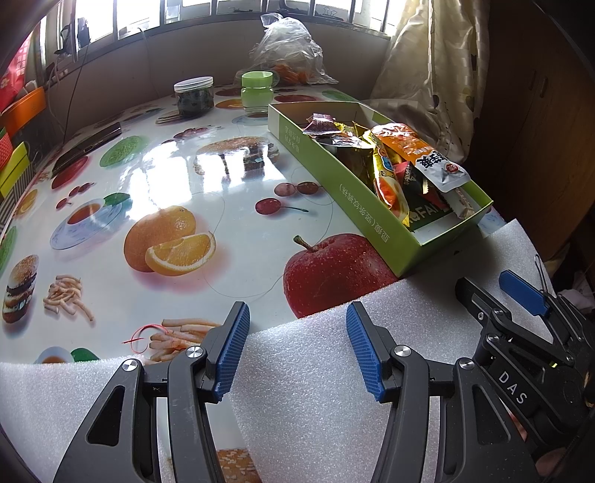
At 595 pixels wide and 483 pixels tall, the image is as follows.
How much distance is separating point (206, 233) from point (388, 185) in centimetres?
14.7

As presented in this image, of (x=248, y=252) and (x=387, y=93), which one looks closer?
(x=248, y=252)

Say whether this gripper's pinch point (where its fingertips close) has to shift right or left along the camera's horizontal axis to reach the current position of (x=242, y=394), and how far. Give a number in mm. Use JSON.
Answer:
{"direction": "left", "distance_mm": 26}

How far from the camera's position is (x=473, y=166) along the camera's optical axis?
0.58 m

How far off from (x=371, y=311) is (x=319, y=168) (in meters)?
0.13

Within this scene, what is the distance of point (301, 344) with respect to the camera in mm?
113

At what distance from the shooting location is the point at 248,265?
14.8cm

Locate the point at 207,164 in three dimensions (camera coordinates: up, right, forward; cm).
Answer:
(8.9, -9.3, 21.6)

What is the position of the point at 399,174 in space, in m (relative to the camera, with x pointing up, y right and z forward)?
(0.070, 0.097, 0.190)

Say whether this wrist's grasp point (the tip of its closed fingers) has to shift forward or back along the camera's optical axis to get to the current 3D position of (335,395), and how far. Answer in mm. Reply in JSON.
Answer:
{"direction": "back", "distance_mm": 33}

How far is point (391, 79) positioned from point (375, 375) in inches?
33.28

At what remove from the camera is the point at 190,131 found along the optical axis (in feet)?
0.89

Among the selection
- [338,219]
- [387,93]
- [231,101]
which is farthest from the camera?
[387,93]

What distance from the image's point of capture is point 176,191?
18.8cm

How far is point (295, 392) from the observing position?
98mm

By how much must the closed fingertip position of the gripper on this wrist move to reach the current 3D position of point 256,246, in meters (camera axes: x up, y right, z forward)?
(0.037, -0.027, 0.027)

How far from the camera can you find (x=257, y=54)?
38.2 centimetres

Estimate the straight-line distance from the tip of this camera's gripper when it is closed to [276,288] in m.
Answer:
0.02

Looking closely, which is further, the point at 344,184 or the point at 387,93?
the point at 387,93

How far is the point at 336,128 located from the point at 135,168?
0.759 ft

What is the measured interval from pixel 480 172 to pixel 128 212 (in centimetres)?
93.7

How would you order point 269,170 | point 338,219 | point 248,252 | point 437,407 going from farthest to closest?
1. point 269,170
2. point 338,219
3. point 248,252
4. point 437,407

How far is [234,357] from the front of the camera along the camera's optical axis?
86 millimetres

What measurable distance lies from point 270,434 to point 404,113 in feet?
2.48

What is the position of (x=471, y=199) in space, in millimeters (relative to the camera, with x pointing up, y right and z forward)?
(55, 191, 190)

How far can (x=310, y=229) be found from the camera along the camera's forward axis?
0.17 m

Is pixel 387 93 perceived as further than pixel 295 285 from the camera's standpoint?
Yes
